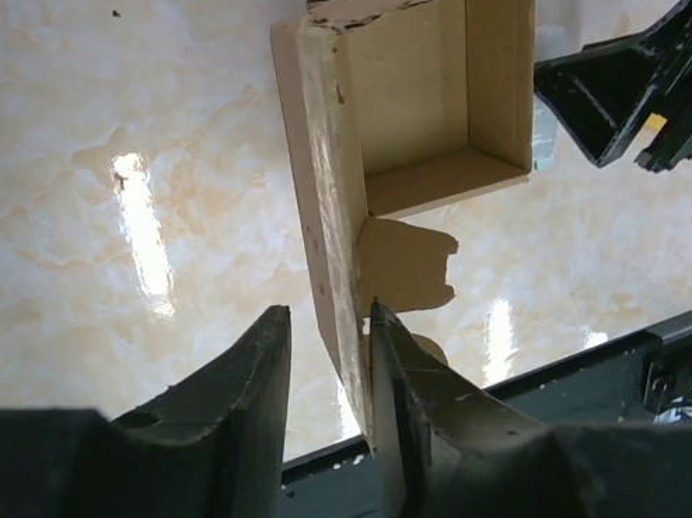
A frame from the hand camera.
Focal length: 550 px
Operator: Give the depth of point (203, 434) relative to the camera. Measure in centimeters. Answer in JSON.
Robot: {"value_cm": 6.2}
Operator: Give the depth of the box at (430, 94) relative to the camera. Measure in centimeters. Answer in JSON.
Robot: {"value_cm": 33.4}
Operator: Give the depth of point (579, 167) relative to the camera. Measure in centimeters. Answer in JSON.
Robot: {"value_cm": 42.1}
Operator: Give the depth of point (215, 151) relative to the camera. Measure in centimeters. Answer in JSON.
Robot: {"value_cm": 30.0}
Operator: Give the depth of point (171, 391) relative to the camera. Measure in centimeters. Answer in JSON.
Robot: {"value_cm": 9.0}
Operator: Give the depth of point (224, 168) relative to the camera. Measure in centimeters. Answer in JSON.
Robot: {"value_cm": 30.6}
